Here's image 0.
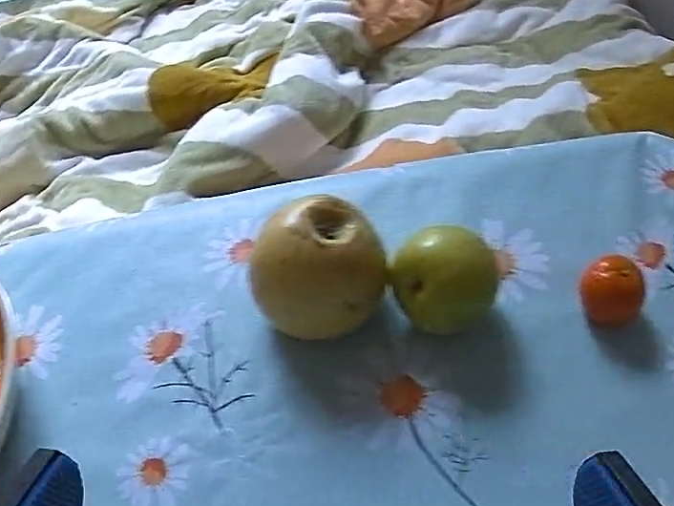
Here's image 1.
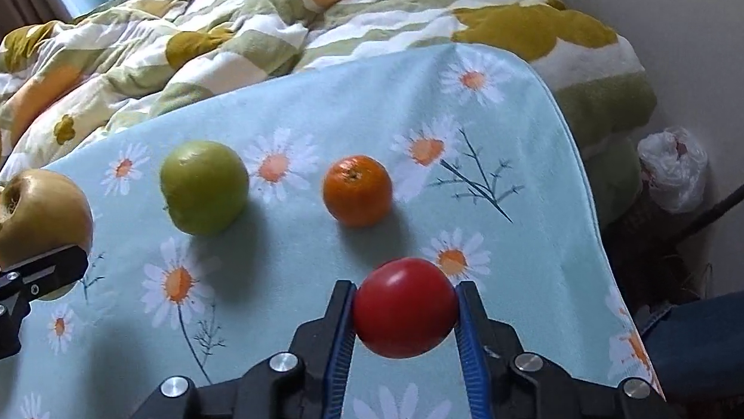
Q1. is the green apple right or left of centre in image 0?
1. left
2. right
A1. 2.

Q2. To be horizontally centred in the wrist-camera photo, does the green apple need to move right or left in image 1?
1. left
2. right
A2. 2.

